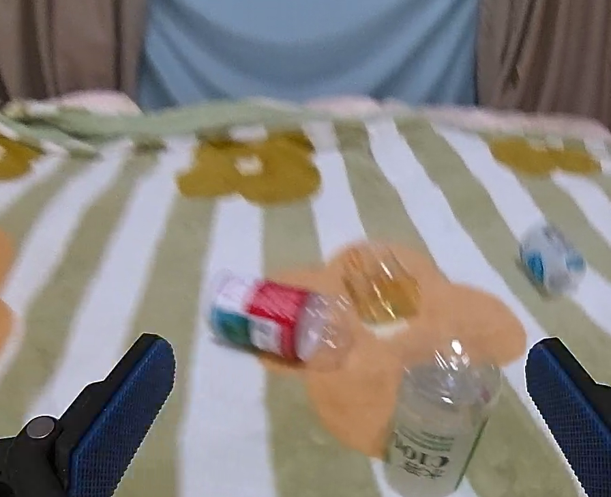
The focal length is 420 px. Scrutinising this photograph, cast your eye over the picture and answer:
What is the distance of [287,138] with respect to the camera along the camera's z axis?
0.832 m

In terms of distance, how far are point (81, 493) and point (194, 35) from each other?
123.4 centimetres

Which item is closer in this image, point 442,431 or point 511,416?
point 442,431

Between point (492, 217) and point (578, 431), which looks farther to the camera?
point (492, 217)

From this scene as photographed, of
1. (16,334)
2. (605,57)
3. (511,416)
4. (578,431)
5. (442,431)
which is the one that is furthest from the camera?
(605,57)

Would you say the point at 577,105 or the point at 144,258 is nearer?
the point at 144,258

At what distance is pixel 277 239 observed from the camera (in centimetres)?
55.2

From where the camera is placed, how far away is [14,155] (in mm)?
725

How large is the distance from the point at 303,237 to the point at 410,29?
893 millimetres

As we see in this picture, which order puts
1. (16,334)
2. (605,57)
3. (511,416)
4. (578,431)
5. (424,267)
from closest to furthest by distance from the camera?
(578,431) < (511,416) < (16,334) < (424,267) < (605,57)

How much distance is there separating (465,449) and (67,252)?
529 mm

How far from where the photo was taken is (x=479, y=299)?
426 mm

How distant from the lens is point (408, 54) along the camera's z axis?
114.5 cm

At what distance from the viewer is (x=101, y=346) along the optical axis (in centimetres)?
36.1

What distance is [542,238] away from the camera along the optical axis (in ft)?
1.471

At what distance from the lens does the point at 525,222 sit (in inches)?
21.78

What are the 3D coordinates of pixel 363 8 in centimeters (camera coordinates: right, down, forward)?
(15.2, -69.4, 107.8)

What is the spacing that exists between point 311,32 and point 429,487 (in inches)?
45.81

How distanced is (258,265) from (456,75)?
1.034 meters

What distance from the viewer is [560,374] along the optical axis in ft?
0.260

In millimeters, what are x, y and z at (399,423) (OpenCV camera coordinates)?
(53, 104, 231)

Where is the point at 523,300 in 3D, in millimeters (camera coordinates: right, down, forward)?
(238, 58, 419)

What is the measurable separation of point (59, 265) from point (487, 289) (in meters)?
0.528
